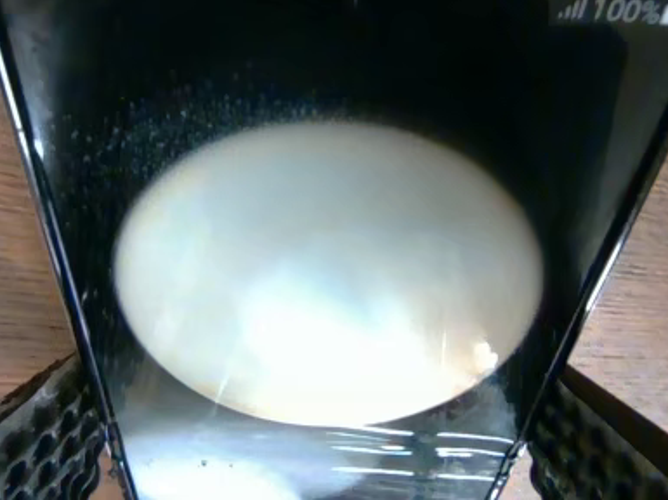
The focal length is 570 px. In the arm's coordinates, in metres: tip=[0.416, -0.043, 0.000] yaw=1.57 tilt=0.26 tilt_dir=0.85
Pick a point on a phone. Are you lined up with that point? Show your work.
Phone: at (193, 23)
Where the gripper would land: (321, 387)
Offset right in the image: about -0.013 m
Offset up in the image: about 0.064 m
Image right, in the arm's axes = (cos(yaw), sin(yaw)) = (cos(1.57), sin(1.57)) = (0.001, 1.000)
Image up, in the arm's axes = (-sin(yaw), cos(yaw)) = (-1.000, 0.001)
Move = offset right * image right + offset up * image up = -0.013 * (0.001, 1.000) + 0.064 * (-1.000, 0.001) = (-0.064, -0.013) m
Target = tip + move = (0.416, -0.043) + (-0.064, -0.013) = (0.352, -0.056) m
Length of the move = sqrt((-0.064)^2 + (-0.013)^2) = 0.065 m
Lined up (within 0.02 m)? 0.065 >= 0.02, so no
